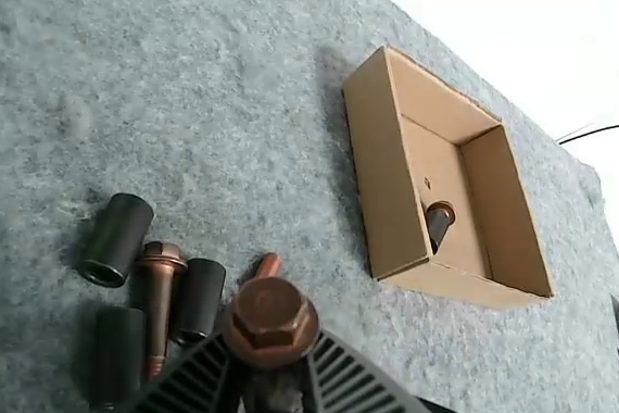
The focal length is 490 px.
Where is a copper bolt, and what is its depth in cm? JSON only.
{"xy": [161, 260], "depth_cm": 18.7}
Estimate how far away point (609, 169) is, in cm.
70.9
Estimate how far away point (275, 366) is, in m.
0.10
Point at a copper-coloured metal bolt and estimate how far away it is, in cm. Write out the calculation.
Position in the image: (273, 323)
Endpoints: (238, 293), (301, 356)
Apparent size = √((301 - 238)² + (356 - 293)²) = 89 px
Real size ≈ 1.9 cm
Distance = focal length · real size / apparent size = 490 · 1.9 / 89 = 10.5 cm
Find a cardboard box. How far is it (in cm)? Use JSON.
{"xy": [427, 146], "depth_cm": 38.1}
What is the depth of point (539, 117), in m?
0.59
